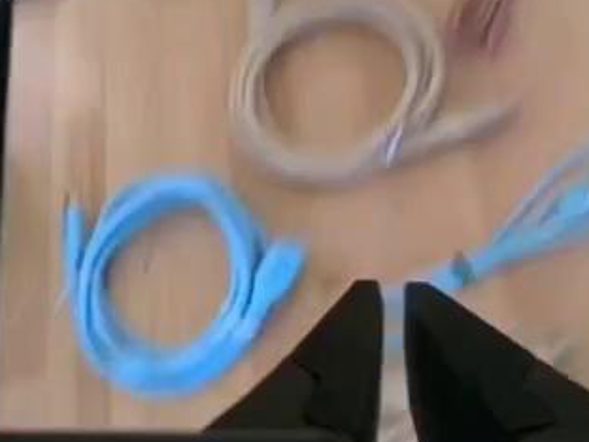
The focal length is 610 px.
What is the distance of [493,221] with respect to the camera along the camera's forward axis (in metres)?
0.31

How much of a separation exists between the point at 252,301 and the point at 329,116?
0.394 feet

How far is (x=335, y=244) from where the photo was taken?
1.121 feet

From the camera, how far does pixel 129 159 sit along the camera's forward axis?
421mm

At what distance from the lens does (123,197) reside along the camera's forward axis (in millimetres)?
394

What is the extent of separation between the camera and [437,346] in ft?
0.28

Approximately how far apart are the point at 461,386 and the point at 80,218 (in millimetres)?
378

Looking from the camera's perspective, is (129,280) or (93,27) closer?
(129,280)

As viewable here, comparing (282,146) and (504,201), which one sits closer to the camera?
(504,201)

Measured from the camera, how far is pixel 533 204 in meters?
0.30

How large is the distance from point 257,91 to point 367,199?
0.11 m

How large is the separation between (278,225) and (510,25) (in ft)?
0.58

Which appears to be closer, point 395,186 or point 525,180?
point 525,180

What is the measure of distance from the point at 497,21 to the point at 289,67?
13.1 centimetres

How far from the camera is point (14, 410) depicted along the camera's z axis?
396 mm

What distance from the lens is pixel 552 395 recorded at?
6.5cm

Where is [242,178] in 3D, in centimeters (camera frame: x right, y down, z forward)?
(-3.1, -2.6, 37.9)

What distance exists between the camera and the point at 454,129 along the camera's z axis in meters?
0.33

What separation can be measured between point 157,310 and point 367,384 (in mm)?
320

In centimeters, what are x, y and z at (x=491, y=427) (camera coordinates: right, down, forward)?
(2.1, 2.2, 6.5)

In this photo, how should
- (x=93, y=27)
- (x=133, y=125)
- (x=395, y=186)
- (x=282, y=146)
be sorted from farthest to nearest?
(x=93, y=27) → (x=133, y=125) → (x=282, y=146) → (x=395, y=186)

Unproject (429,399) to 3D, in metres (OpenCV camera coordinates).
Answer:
(0.020, 0.026, 0.090)

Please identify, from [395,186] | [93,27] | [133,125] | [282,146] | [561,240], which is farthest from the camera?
[93,27]
